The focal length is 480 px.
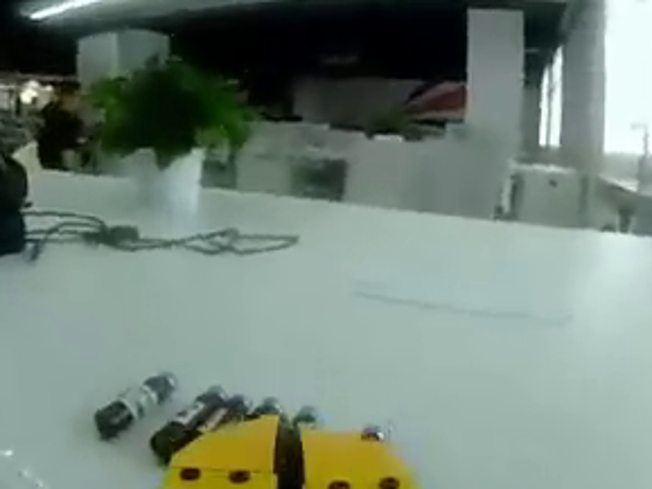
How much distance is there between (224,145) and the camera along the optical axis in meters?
0.969

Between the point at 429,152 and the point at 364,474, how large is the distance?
163.7cm

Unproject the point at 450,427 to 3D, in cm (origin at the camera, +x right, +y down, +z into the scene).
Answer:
(8.3, 12.3, 29.6)

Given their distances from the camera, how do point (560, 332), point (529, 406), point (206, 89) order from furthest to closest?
point (206, 89) > point (560, 332) > point (529, 406)

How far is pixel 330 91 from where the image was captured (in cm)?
508.5

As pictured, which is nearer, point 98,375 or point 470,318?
point 98,375

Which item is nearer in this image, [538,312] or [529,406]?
[529,406]

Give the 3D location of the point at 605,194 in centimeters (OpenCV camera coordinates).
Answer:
(145.8, -22.3, 217.0)

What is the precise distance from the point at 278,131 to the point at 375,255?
145.50 inches

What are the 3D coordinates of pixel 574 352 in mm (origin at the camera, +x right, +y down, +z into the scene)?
(234, 107, 401)

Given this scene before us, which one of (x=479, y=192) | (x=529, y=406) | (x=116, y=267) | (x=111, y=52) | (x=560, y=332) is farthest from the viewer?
(x=111, y=52)

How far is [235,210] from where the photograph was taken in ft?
3.367

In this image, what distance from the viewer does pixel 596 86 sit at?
3587 mm

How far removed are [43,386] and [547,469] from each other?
338 millimetres

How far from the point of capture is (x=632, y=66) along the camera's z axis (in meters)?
2.631

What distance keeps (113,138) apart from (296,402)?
28.97 inches

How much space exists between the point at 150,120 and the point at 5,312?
1.835 feet

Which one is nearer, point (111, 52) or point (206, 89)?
point (206, 89)

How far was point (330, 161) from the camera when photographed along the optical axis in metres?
3.866

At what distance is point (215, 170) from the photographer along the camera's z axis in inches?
164.24

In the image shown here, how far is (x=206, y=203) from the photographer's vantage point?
107.5cm

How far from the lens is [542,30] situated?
458.9 cm

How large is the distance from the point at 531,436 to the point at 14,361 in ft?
1.255
